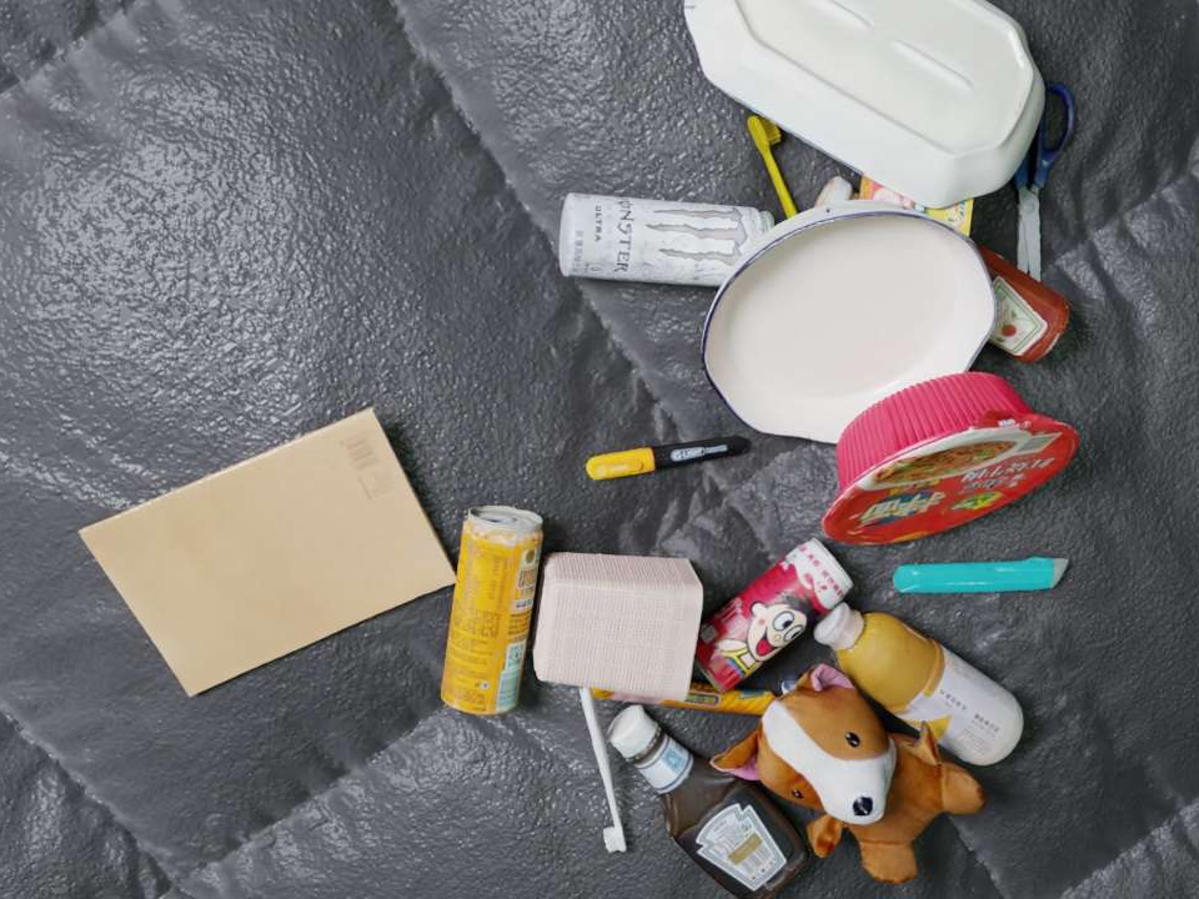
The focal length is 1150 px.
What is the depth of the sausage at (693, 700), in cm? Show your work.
Opposite edges: (595, 688), (767, 706)
True span ≈ 13.7 cm
Apparent span = √((767 - 595)² + (706 - 688)²) = 173 px
Distance = focal length · true span / apparent span = 1150 · 13.7 / 173 = 91.1 cm
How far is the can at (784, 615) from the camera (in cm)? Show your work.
Opposite edges: (698, 672), (836, 559)
True span ≈ 13.8 cm
Apparent span = √((836 - 698)² + (672 - 559)²) = 178 px
Distance = focal length · true span / apparent span = 1150 · 13.8 / 178 = 89.2 cm
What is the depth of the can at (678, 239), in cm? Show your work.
Opposite edges: (562, 210), (774, 226)
True span ≈ 15.0 cm
Apparent span = √((774 - 562)² + (226 - 210)²) = 213 px
Distance = focal length · true span / apparent span = 1150 · 15.0 / 213 = 81.0 cm
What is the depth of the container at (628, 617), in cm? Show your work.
Opposite edges: (536, 624), (700, 623)
True span ≈ 12.2 cm
Apparent span = √((700 - 536)² + (624 - 623)²) = 164 px
Distance = focal length · true span / apparent span = 1150 · 12.2 / 164 = 85.5 cm
